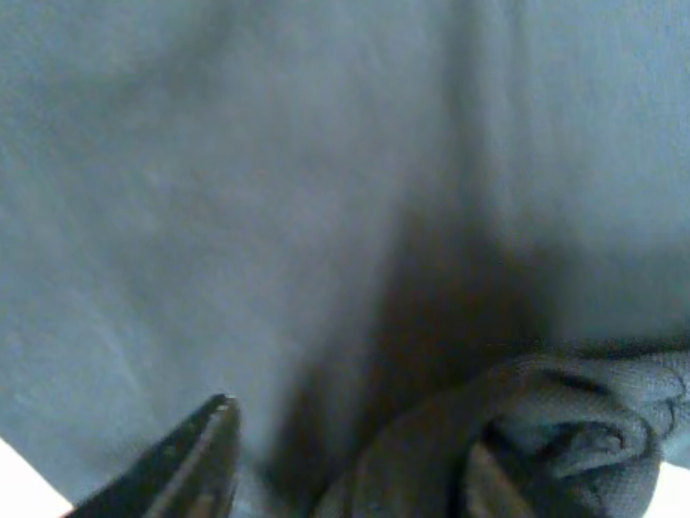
- left or right from the gripper to the dark fabric located at (299, 194): Left
- TCP to the dark fabric located at (299, 194) along tool axis: 2.7 inches
- Cam view up-or-down from the tool axis for the dark fabric located at (299, 194): Up
